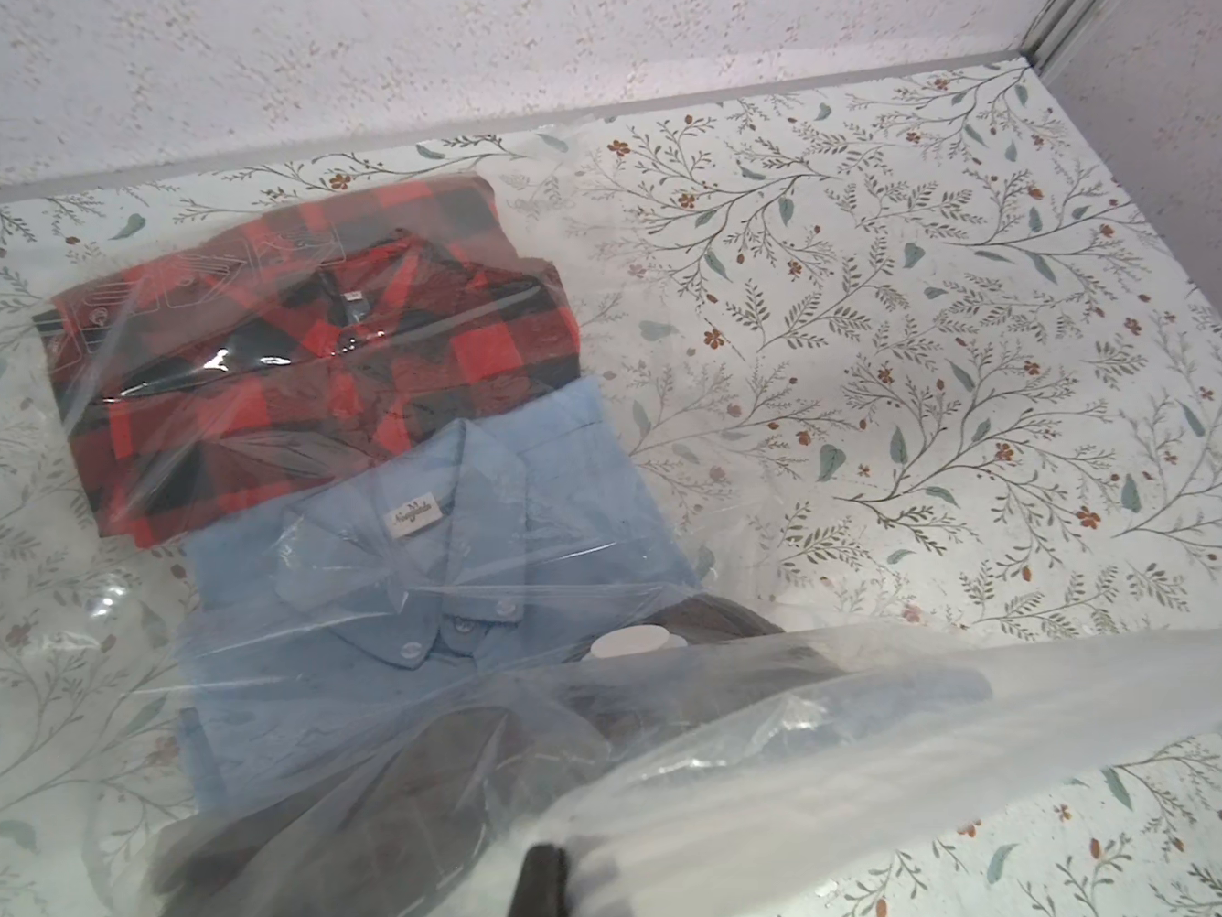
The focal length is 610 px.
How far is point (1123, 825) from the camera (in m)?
0.38
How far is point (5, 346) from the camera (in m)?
0.40
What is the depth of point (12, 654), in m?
0.34
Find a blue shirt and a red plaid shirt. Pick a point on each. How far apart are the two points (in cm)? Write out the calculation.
Blue shirt: at (365, 599), depth ~ 36.8 cm
Red plaid shirt: at (268, 360), depth ~ 40.8 cm
Gap in the image plane ~ 16.4 cm
Depth gap = 40.8 - 36.8 = 4.0 cm
Straight-line distance = sqrt(gap in the image plane**2 + depth gap**2) = sqrt(16.4**2 + 4.0**2) = 16.9 cm
